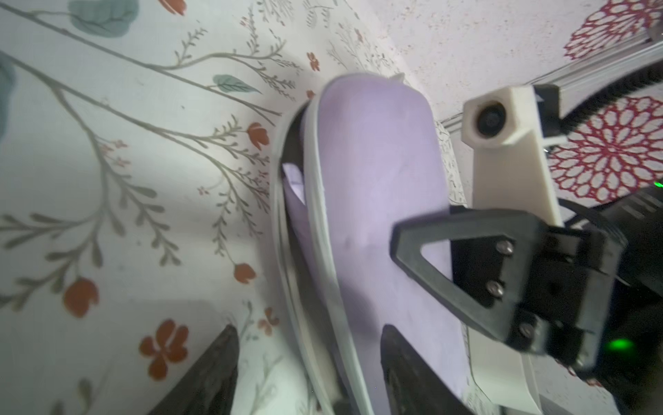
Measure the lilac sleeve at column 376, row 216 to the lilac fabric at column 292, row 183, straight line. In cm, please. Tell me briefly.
About 4.1 cm, straight-line.

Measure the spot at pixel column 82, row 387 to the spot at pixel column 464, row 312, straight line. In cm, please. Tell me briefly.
About 14.3 cm, straight-line.

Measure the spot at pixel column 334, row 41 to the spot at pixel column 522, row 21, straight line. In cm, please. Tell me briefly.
About 41.4 cm, straight-line.

